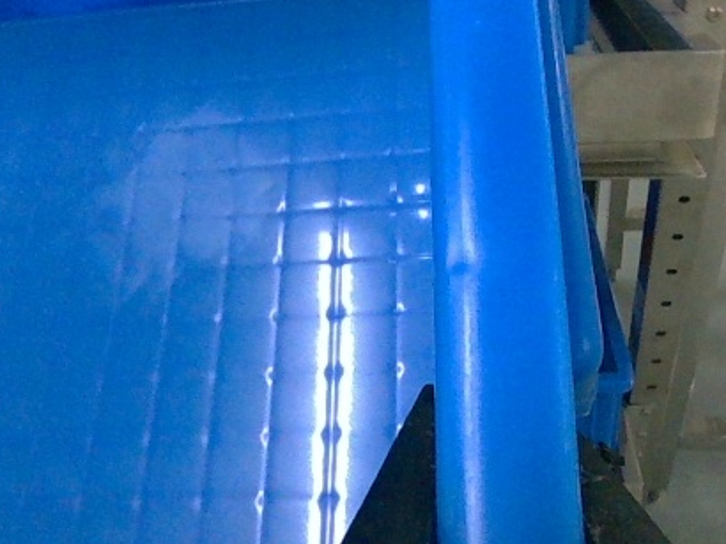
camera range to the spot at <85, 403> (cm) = 26
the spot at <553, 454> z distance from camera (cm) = 7
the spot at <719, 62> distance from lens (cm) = 57
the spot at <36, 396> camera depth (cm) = 27
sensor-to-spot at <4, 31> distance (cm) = 32
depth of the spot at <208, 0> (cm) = 30
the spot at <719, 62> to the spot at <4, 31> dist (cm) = 52
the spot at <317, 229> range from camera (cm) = 27
